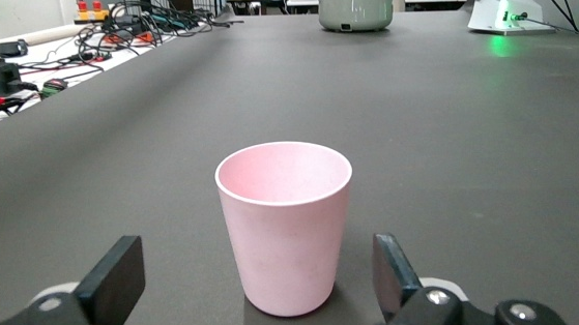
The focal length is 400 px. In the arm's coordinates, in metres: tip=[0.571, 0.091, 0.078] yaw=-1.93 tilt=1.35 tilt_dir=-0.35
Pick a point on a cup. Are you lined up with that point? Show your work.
Cup: pixel (283, 220)
Where the gripper would land if lowered straight down: below the picture
Gap right in the picture ~ 0.008 m
Gap up in the picture ~ 0.032 m
Picture right, in the arm's axes = (cos(yaw), sin(yaw)) = (cos(-1.93), sin(-1.93)) = (-0.352, -0.936)
Picture up, in the arm's axes = (-sin(yaw), cos(yaw)) = (0.936, -0.352)
Move = gap right * picture right + gap up * picture up = 0.008 * (-0.352, -0.936) + 0.032 * (0.936, -0.352) = (0.027, -0.019) m
Target = tip + move = (0.571, 0.091) + (0.027, -0.019) = (0.598, 0.072) m
Length of the move = sqrt(0.027**2 + (-0.019)**2) = 0.033 m
Lined up (within 0.02 m)? 0.033 >= 0.02, so no
